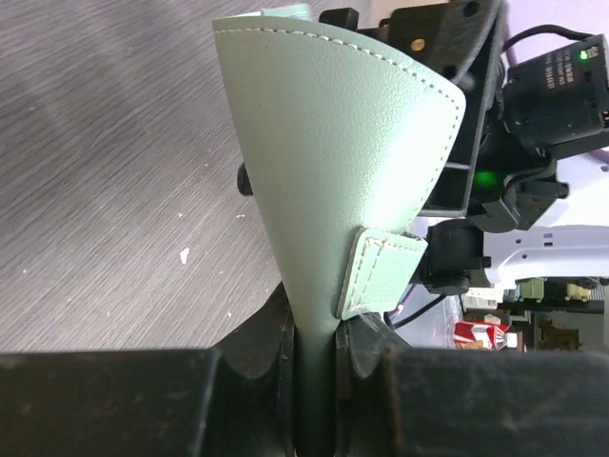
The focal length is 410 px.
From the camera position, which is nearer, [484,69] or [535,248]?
[484,69]

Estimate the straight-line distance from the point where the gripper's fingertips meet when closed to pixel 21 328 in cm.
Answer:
14.5

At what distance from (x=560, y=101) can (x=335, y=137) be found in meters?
0.20

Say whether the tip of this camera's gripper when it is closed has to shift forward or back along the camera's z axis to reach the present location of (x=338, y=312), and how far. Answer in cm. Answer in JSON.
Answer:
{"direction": "back", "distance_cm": 5.3}

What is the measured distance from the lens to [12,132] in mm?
195

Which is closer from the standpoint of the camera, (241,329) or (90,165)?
(241,329)

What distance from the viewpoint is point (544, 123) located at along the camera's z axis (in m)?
0.24

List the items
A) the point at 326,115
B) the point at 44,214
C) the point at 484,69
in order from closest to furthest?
1. the point at 326,115
2. the point at 484,69
3. the point at 44,214

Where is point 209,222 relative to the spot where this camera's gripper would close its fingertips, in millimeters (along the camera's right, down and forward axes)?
(-72, -23, 153)

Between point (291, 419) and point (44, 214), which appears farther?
point (44, 214)

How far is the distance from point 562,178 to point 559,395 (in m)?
0.33

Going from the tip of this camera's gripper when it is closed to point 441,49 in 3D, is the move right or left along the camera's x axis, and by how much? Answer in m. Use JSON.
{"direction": "right", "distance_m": 0.058}

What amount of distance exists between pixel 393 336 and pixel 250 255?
26.2 cm

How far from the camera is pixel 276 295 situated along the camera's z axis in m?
0.12

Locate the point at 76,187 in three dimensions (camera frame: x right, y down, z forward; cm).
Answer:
(-11.9, -2.2, 22.0)

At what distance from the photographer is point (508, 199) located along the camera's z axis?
29.9 cm

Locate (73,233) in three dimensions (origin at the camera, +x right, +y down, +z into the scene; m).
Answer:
(-0.120, 0.003, 0.217)

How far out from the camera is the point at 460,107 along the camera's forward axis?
10.3cm

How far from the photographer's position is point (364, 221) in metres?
0.10

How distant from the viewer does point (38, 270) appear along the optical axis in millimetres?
202

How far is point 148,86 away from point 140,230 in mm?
91

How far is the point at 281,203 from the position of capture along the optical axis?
0.316 feet

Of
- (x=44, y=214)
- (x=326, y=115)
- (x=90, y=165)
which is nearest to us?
(x=326, y=115)

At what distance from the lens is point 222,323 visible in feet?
1.01

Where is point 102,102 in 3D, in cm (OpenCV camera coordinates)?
(-11.3, -7.0, 23.3)

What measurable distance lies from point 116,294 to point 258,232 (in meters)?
0.14
